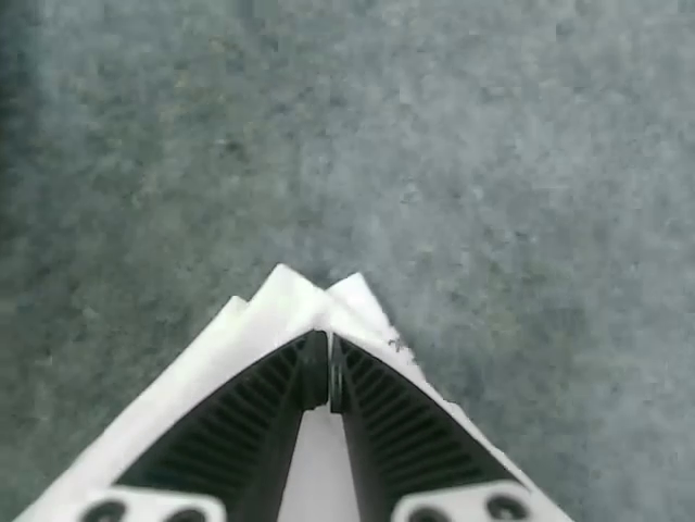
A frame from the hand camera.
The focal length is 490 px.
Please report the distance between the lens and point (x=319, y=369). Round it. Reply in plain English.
Roughly 12 cm.
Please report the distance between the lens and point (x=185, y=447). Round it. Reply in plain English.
Roughly 9 cm.
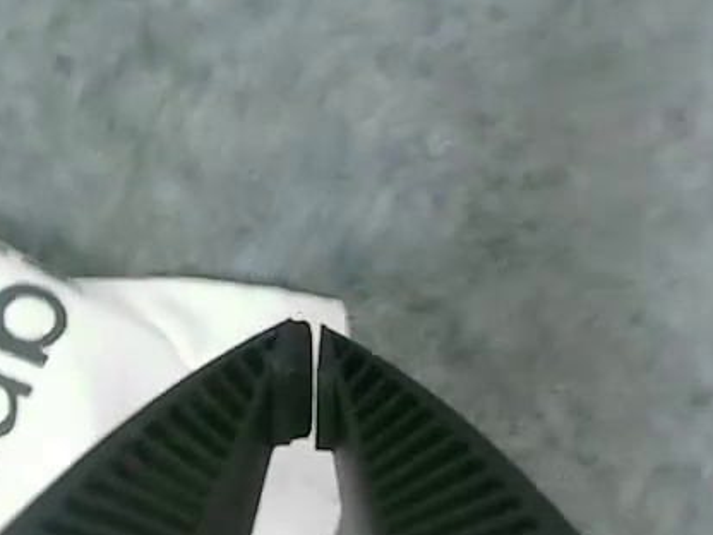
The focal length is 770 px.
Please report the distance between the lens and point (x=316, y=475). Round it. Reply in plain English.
Roughly 17 cm.
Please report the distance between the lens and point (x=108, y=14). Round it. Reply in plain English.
Roughly 15 cm.
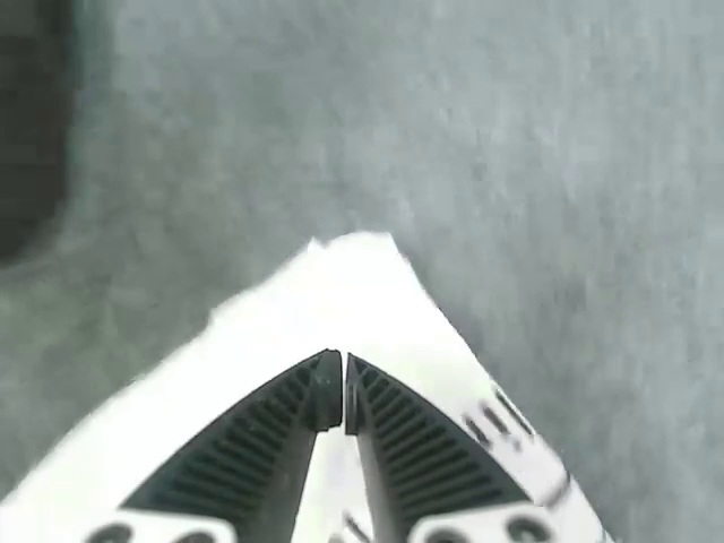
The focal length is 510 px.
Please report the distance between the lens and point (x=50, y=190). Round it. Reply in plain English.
Roughly 14 cm.
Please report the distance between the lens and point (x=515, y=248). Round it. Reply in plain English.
Roughly 18 cm.
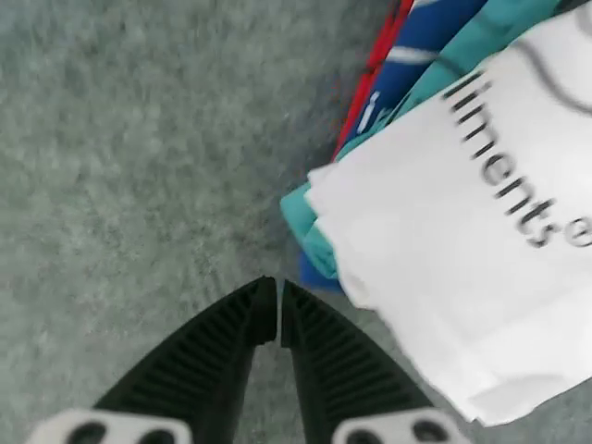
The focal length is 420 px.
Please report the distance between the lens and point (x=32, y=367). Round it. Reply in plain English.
Roughly 26 cm.
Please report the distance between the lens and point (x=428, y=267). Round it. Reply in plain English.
Roughly 17 cm.
